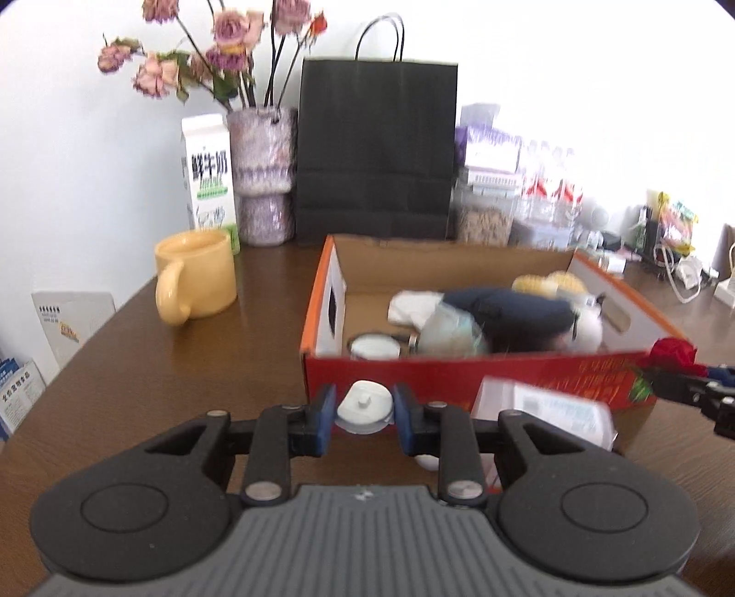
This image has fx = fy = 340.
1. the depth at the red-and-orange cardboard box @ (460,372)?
It's about 19.1 centimeters away.
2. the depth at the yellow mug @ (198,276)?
It's about 33.4 centimeters away.
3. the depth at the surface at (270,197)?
It's about 54.1 centimeters away.
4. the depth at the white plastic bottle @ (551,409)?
It's about 15.7 centimeters away.
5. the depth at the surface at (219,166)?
It's about 46.5 centimeters away.
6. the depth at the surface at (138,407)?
It's about 22.7 centimeters away.
